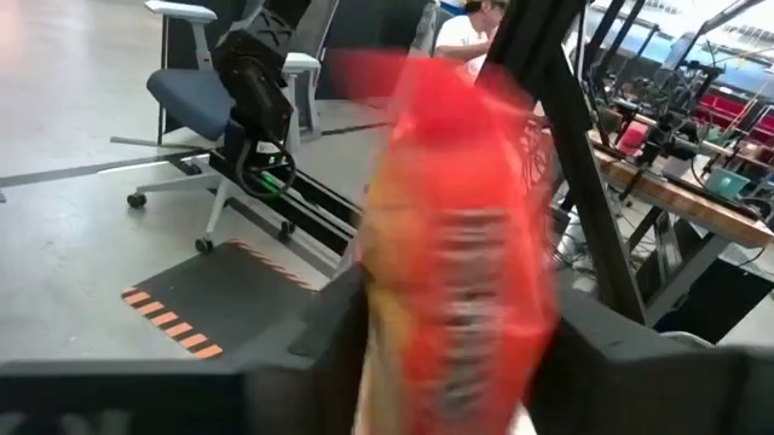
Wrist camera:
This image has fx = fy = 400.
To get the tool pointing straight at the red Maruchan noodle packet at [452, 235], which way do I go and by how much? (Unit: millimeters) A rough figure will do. 3 mm to the right, then 26 mm up.
